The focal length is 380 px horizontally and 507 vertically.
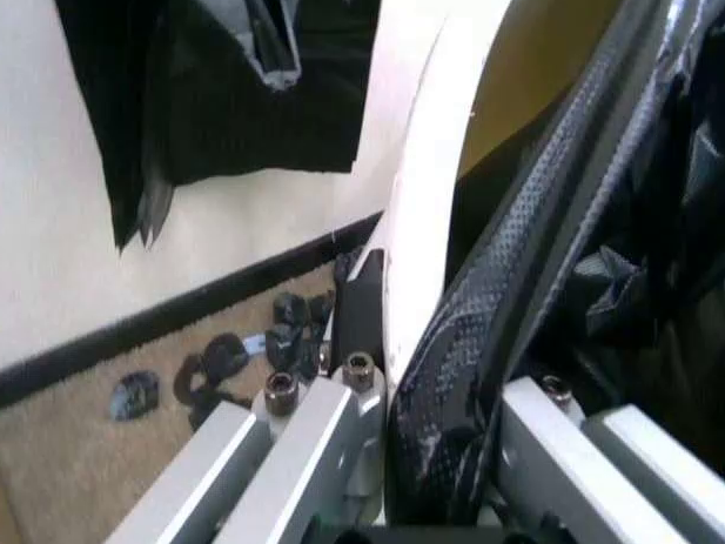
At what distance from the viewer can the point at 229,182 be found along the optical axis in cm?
49.4

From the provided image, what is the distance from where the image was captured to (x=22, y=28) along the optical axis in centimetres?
29.4

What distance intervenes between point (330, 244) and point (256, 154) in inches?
10.00

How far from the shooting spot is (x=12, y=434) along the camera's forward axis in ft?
1.518

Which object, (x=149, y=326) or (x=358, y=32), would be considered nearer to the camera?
(x=358, y=32)

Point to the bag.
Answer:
(465, 367)

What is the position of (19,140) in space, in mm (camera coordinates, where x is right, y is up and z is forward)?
(-298, 86, 326)

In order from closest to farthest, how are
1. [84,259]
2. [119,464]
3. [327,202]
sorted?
1. [84,259]
2. [119,464]
3. [327,202]

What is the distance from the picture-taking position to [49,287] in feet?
1.336

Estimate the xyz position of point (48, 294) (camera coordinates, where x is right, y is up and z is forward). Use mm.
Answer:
(-342, -18, 409)

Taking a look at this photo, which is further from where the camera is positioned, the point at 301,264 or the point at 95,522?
the point at 301,264

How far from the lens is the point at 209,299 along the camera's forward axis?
581 millimetres

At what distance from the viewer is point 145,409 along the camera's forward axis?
20.31 inches

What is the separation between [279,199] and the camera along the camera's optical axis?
55.9 cm

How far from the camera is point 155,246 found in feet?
1.546

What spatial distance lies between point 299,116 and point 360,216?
0.256 metres

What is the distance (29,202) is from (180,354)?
25.8 centimetres

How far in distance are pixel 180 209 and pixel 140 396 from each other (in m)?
0.211
